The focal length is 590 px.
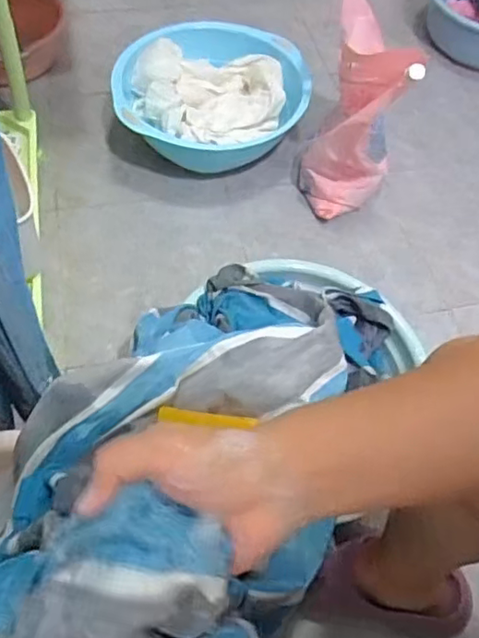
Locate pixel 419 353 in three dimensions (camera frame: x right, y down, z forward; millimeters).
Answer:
(235, 41, 803)

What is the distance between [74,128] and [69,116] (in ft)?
0.112

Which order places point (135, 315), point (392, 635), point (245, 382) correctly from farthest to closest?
point (135, 315) → point (392, 635) → point (245, 382)

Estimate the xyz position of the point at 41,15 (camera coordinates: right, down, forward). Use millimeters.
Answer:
(-442, -675, 1217)

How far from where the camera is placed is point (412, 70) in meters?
0.775

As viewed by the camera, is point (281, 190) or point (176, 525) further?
point (281, 190)

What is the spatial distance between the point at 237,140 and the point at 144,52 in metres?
0.246

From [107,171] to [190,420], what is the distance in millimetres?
617

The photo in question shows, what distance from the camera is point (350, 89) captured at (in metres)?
0.888

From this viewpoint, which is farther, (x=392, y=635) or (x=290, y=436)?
(x=392, y=635)

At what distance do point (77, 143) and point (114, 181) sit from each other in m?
0.116

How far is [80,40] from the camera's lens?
1237 mm

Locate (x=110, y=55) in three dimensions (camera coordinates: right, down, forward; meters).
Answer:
(-0.295, -0.602, 1.269)

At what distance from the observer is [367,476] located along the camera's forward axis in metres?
0.322

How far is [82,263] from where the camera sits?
36.20 inches

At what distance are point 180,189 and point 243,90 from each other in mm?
233

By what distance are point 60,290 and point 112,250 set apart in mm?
116

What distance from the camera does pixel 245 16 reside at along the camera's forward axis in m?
1.401

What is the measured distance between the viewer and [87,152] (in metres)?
1.069

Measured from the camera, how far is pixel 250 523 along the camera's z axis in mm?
315

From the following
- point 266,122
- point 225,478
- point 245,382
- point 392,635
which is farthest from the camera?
point 266,122

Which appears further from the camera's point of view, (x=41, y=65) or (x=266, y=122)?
(x=41, y=65)

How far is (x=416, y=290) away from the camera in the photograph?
0.973 metres
